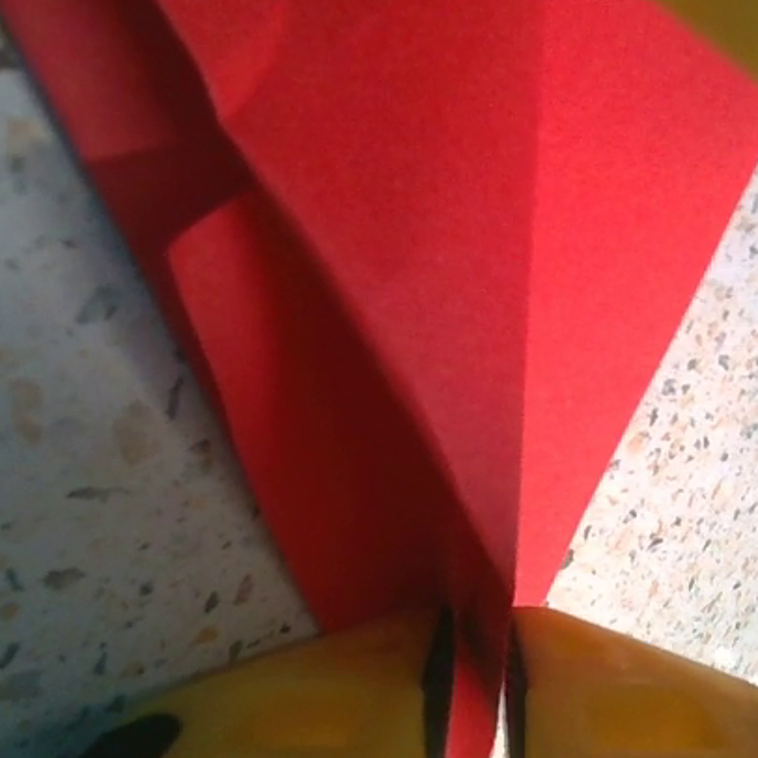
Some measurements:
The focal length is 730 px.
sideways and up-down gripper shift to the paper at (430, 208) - left 0.5cm / up 5.6cm
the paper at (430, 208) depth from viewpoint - 6.9cm
